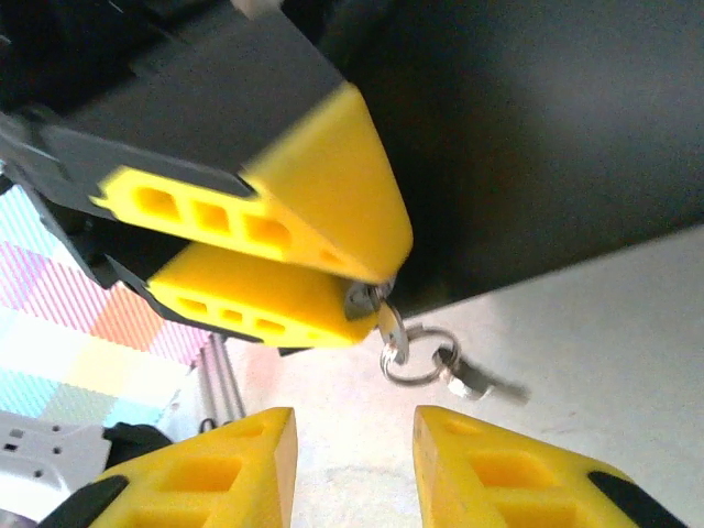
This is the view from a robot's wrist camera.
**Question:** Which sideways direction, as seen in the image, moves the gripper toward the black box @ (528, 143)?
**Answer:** right

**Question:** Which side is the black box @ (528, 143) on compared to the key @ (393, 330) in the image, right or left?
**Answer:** right

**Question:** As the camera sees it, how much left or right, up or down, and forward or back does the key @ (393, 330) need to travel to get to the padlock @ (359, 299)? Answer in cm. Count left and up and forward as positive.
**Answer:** [0.8, 0.7, 0.5]

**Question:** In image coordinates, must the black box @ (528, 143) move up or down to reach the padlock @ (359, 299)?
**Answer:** down

